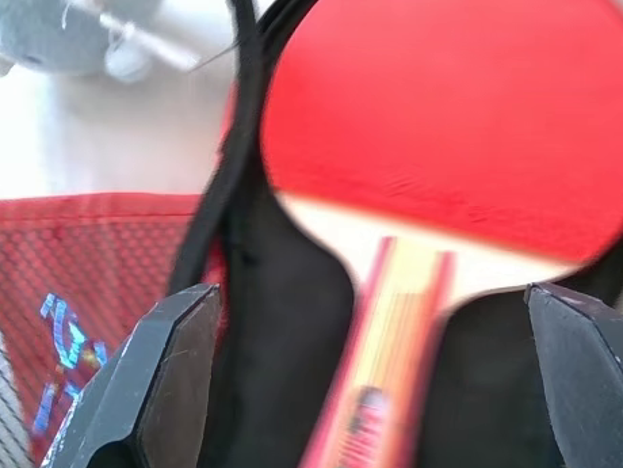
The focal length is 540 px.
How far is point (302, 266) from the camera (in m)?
0.190
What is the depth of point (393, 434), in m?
0.163
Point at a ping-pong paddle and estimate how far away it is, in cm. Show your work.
Pixel: (461, 134)
Endpoints: (267, 99), (508, 290)
Size in the image = √((508 - 267)² + (290 - 99)²) = 308 px
True size ≈ 11.5 cm
Distance from the camera = focal length · true size / size in the image = 540 · 11.5 / 308 = 20.2 cm
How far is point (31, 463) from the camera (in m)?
0.177
